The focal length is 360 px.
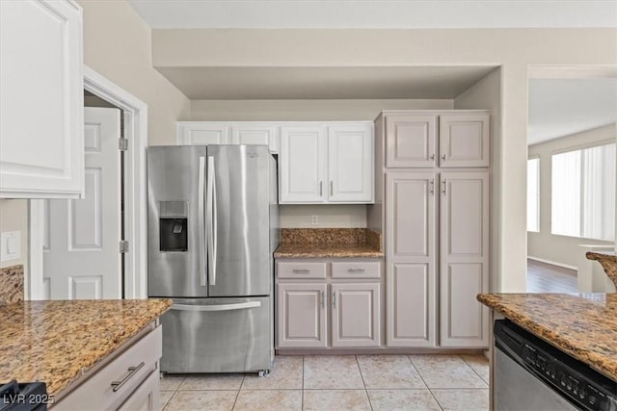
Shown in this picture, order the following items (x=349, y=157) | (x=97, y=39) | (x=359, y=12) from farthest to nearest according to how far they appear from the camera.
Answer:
(x=349, y=157)
(x=359, y=12)
(x=97, y=39)

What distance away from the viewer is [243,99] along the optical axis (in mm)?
3650

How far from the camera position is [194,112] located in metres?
3.67

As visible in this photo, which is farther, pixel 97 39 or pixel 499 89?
pixel 499 89

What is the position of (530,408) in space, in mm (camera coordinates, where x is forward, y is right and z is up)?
(1192, 734, -672)

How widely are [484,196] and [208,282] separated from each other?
2.30m

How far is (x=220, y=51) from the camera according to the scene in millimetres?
2785

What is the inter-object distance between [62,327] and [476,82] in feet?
11.1

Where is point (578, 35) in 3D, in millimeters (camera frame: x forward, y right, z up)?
(2787, 2087, 1317)

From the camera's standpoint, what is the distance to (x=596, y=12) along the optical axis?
254 cm

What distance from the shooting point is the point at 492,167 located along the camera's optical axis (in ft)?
9.67

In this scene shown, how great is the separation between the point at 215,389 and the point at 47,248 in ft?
4.84

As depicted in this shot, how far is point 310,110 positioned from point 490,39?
1.66 metres

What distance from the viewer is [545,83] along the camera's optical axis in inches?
159

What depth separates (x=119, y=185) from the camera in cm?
247

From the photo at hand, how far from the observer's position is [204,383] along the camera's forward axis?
8.77 ft

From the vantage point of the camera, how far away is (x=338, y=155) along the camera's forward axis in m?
3.30

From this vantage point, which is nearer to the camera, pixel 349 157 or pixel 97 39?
pixel 97 39

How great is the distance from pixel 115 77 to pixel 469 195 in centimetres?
273

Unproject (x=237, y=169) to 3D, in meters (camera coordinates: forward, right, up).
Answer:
(2.68, -0.53, 0.26)

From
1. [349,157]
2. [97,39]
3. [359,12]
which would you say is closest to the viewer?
[97,39]

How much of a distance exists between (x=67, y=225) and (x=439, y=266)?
108 inches
